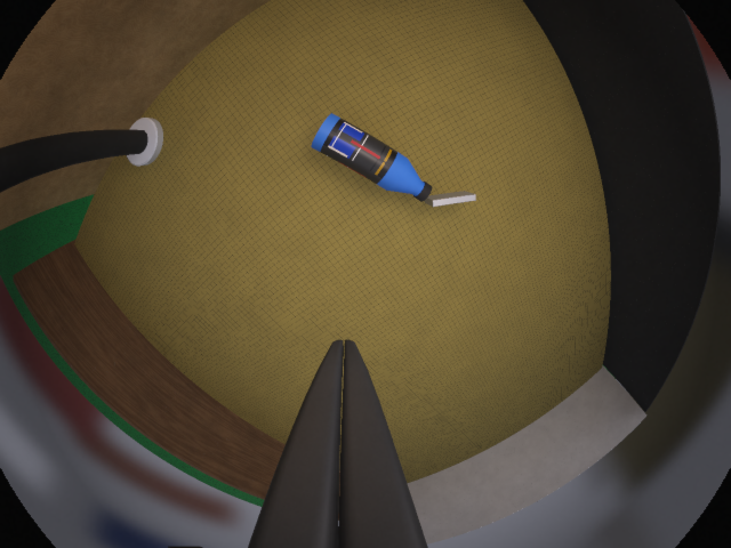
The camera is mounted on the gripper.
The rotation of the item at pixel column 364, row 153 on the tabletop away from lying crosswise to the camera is 31°.
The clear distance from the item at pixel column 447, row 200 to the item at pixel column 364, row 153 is 0.9 cm.
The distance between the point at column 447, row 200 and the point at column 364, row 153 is 14.4 cm.
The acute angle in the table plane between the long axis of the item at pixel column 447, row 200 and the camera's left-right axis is 10°.
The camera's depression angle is 65°.
